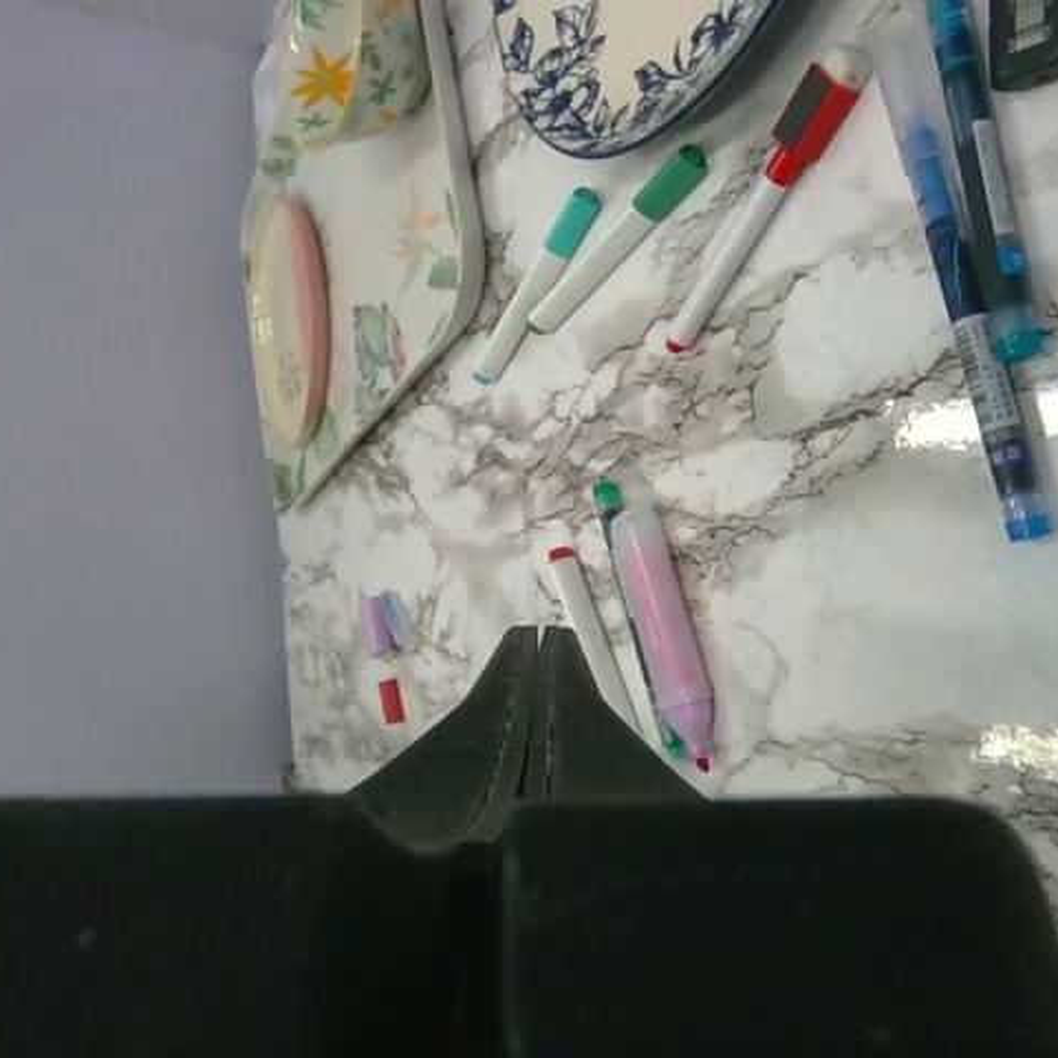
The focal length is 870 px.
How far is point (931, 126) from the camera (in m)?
0.23
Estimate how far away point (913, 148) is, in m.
0.23
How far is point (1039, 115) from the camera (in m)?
0.21
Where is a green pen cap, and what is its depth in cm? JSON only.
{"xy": [677, 177], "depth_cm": 30.7}
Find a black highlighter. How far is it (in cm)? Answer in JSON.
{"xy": [1045, 42], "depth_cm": 19.4}
